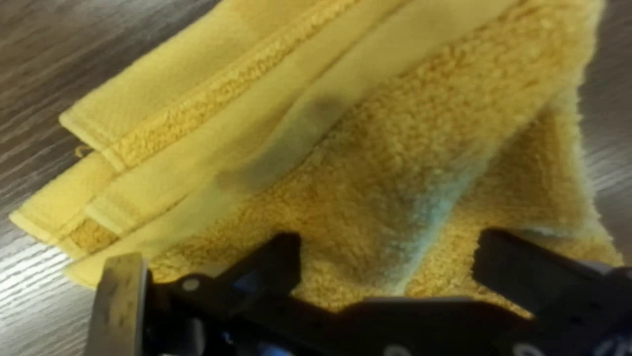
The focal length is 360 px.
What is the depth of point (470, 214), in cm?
13.6
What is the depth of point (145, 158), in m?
0.124
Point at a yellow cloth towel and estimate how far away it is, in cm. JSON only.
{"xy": [389, 144], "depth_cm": 12.1}
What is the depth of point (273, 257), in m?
0.120
